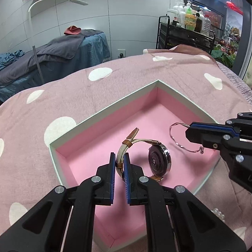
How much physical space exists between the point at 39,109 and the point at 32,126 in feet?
0.157

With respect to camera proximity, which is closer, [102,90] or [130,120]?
[130,120]

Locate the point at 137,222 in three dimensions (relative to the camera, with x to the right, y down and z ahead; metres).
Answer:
(0.016, 0.120, 0.112)

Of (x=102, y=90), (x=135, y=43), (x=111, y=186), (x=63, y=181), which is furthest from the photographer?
(x=135, y=43)

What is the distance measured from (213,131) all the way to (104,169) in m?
0.107

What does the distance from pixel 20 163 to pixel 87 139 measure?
146mm

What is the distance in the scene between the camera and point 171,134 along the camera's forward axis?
180mm

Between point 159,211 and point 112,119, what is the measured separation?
148 millimetres

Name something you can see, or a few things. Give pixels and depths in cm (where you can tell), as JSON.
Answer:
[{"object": "bangle", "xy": [174, 133]}, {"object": "shallow box", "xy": [103, 110], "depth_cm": 15.8}, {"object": "bottle cart", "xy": [187, 33], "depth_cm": 51.5}, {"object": "wristwatch", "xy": [160, 161], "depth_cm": 12.8}]

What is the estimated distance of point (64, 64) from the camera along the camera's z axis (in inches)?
22.83

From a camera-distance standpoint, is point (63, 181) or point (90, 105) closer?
point (63, 181)

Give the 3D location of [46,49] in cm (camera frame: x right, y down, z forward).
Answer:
(-49.2, -48.7, 50.6)

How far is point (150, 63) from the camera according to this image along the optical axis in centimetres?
30.5

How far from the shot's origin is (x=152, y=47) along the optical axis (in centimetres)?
104.1

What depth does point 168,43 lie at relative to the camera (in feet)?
2.015

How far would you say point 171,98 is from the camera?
0.185 m

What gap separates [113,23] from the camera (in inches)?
34.04

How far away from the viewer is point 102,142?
18.1 cm
